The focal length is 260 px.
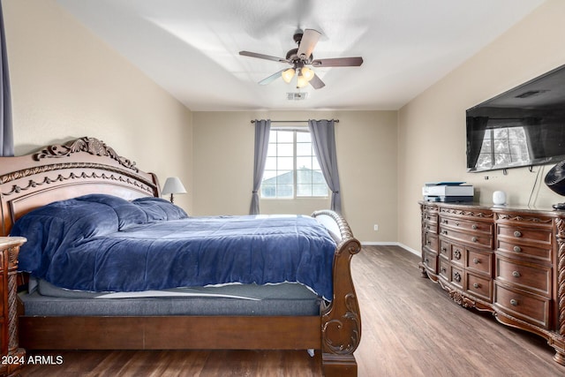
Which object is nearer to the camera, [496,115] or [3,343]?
[3,343]

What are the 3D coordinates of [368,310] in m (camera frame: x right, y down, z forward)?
(0.80, 1.13, 2.41)

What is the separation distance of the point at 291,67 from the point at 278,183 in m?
2.65

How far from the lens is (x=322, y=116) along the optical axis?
5.14 metres

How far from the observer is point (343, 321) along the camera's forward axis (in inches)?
61.3

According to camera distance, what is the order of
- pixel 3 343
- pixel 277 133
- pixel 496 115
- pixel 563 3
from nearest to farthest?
pixel 3 343
pixel 563 3
pixel 496 115
pixel 277 133

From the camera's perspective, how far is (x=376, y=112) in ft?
17.0

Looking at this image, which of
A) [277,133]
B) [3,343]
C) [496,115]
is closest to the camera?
[3,343]

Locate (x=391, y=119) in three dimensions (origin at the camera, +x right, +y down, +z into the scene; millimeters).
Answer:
(2173, -1373, 5168)

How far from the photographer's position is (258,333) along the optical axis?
160cm

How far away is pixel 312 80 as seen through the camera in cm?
300

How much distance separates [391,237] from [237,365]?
4.24 meters

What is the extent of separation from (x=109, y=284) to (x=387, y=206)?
15.6 feet

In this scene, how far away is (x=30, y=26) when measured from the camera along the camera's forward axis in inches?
78.6

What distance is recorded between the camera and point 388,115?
17.0ft

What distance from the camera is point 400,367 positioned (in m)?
1.64

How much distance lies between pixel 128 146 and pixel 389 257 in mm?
4156

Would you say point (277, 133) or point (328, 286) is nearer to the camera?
point (328, 286)

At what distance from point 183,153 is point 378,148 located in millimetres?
3764

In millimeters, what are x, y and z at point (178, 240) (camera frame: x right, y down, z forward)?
(-676, 339, 1689)

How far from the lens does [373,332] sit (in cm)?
204

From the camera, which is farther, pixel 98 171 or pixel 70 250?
pixel 98 171

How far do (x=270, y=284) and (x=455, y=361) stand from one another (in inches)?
52.2
